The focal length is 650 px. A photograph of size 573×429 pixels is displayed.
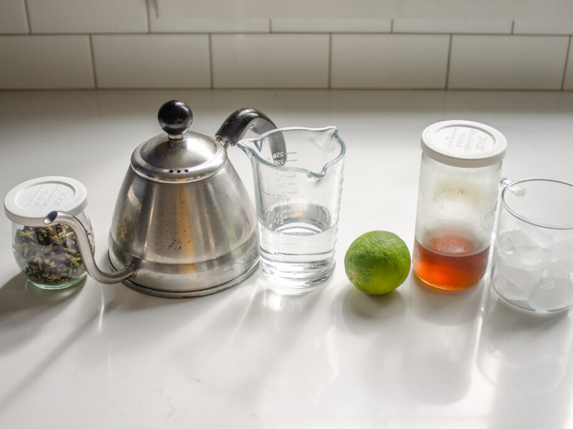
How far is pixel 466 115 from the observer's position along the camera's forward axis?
46.4 inches

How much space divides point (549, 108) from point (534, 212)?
0.49m

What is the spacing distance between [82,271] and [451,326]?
0.44 metres

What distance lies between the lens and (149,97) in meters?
1.24

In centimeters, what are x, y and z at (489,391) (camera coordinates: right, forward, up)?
(20, 64, -18)

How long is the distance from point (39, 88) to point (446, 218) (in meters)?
0.88

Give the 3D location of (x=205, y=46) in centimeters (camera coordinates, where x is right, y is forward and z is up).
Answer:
(-15, 123, 32)

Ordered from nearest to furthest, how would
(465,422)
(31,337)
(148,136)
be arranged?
1. (465,422)
2. (31,337)
3. (148,136)

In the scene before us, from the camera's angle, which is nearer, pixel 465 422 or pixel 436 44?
pixel 465 422

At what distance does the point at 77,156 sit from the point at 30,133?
0.42ft

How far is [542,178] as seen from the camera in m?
0.76

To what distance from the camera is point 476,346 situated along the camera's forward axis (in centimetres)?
70

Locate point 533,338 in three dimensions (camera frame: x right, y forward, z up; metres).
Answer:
(0.27, 0.71, -0.13)

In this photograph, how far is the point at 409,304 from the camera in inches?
29.9

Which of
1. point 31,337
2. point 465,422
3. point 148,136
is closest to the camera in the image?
point 465,422

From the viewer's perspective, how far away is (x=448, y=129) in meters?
0.73

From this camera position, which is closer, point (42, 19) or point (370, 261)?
point (370, 261)

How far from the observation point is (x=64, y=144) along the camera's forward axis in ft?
3.59

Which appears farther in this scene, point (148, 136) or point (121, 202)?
point (148, 136)

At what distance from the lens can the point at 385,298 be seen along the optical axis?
770 millimetres

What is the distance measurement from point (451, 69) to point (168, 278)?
2.50 ft

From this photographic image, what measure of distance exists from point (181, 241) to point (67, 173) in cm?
37

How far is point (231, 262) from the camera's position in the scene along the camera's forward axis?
0.78m
